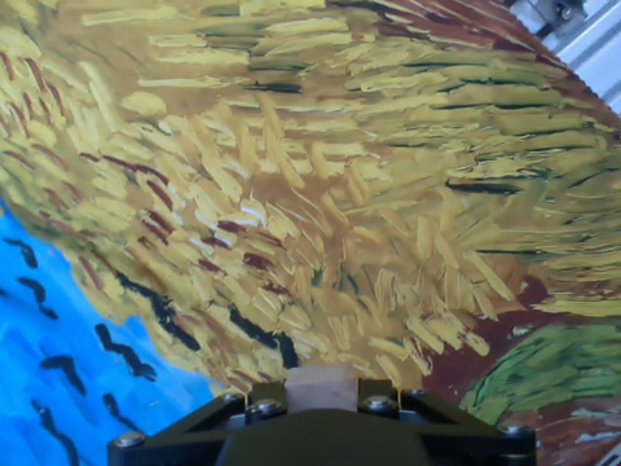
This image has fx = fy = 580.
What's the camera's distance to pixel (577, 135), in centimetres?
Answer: 50.0cm
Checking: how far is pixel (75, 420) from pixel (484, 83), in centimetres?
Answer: 46.2cm
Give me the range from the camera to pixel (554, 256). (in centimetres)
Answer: 50.2cm
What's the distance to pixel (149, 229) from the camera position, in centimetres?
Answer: 51.5cm
